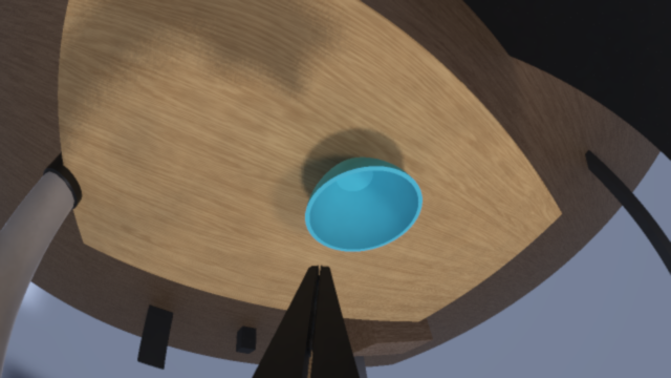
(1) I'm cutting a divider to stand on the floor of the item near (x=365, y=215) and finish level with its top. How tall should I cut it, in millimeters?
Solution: around 67 mm
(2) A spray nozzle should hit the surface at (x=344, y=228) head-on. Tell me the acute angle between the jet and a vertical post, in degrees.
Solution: around 64 degrees
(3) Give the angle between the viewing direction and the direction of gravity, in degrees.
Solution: around 41 degrees
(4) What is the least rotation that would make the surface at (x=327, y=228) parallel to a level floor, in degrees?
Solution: around 68 degrees
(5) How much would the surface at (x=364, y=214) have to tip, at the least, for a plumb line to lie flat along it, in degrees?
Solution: around 31 degrees
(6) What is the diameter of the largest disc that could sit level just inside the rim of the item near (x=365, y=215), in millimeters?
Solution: around 117 mm
